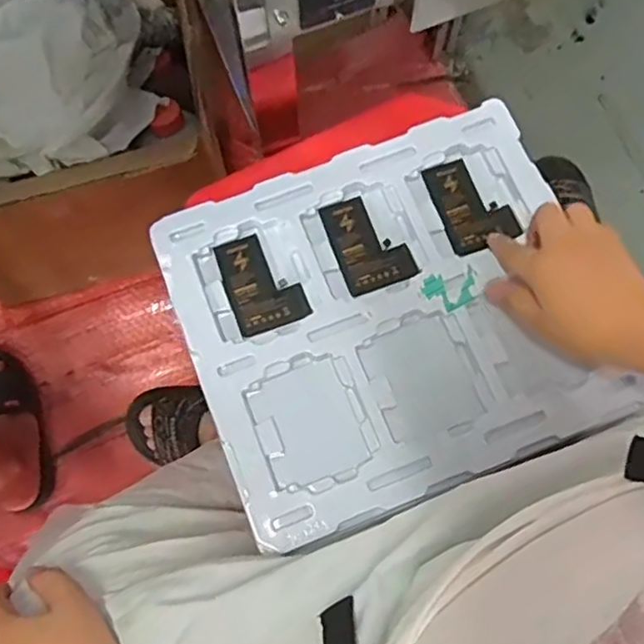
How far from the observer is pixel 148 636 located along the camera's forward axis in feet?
1.262

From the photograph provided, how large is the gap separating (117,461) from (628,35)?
1164 mm

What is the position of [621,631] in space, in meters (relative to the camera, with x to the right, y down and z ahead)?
(0.101, 0.104, 0.220)

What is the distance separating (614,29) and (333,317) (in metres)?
1.031

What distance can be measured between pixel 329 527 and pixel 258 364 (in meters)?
0.130

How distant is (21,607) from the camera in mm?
410

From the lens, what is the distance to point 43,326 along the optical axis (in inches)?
38.94

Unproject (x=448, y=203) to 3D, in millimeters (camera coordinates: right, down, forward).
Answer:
(105, -98, 540)

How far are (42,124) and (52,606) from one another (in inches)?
21.37

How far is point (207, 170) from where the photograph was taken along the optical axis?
32.71 inches

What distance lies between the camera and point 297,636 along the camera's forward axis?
1.249 feet

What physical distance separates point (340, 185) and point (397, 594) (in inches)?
12.45

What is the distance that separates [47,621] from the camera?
1.312 feet

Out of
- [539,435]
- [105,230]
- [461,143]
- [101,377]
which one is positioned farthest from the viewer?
[101,377]

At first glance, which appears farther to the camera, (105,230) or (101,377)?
(101,377)

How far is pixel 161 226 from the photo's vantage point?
527 millimetres

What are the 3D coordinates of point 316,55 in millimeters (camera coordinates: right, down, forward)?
(-10, -439, 1071)

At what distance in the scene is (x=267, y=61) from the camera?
518mm

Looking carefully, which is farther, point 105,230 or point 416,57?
point 416,57

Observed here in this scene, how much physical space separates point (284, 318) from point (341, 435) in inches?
3.96

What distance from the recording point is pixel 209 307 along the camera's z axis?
1.678 ft

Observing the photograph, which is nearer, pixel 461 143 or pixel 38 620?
pixel 38 620

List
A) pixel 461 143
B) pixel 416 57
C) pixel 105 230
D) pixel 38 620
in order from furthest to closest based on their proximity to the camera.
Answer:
pixel 416 57
pixel 105 230
pixel 461 143
pixel 38 620
